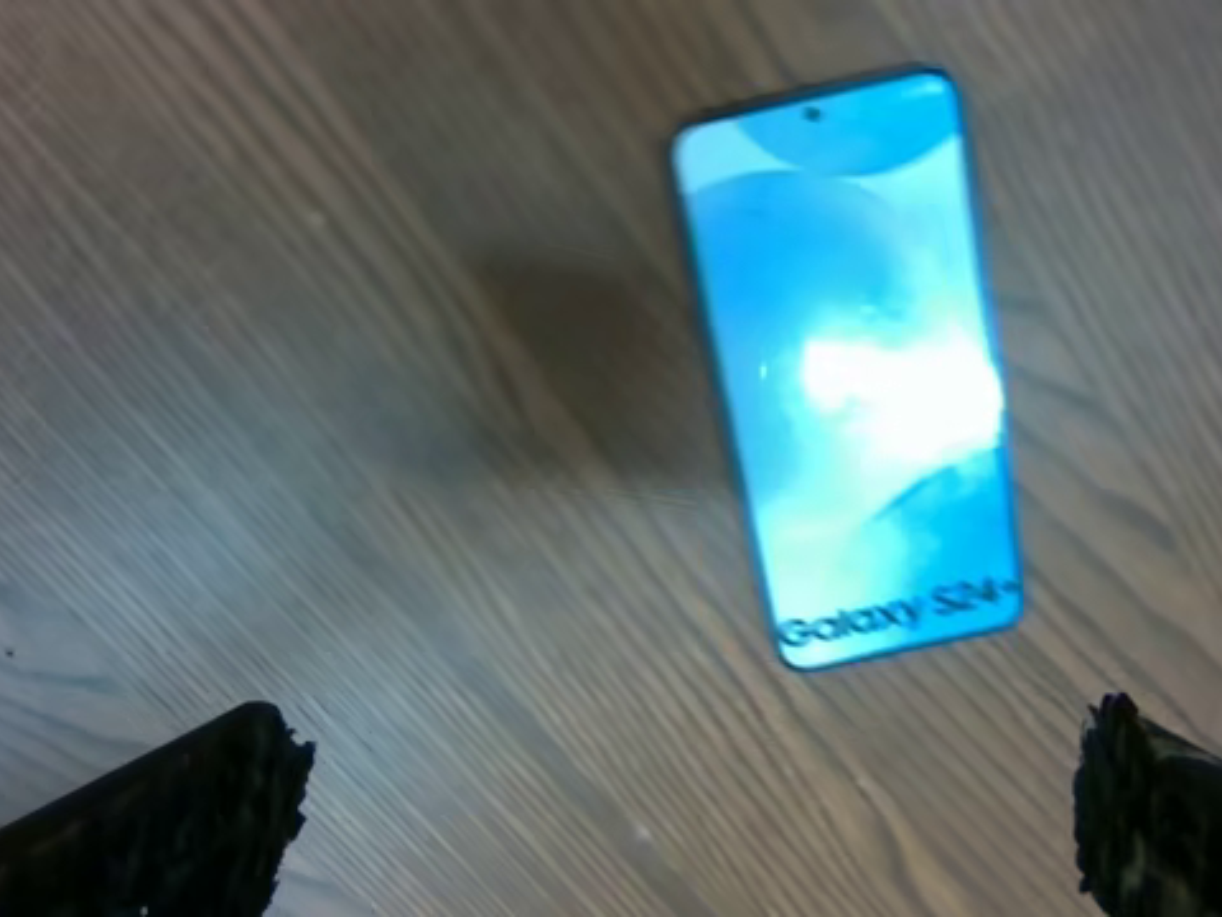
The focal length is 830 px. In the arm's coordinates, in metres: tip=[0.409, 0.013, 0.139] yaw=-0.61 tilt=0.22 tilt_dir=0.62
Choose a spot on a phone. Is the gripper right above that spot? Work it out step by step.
Phone: pixel (826, 174)
Where the gripper would land: (659, 451)
Error right in the picture ≈ 0.043 m
Error up in the picture ≈ 0.075 m
Picture right, in the arm's axes = (cos(yaw), sin(yaw)) = (cos(-0.61), sin(-0.61)) = (0.820, -0.573)
Picture up, in the arm's axes = (-sin(yaw), cos(yaw)) = (0.573, 0.820)
Move = error right × picture right + error up × picture up = 0.043 × (0.820, -0.573) + 0.075 × (0.573, 0.820) = (0.078, 0.037) m
New position = tip + move = (0.409, 0.013) + (0.078, 0.037) = (0.487, 0.050) m
Length of the move = √(0.078² + 0.037²) = 0.086 m
Lined up (within 0.02 m)? 0.086 ≥ 0.02, so no
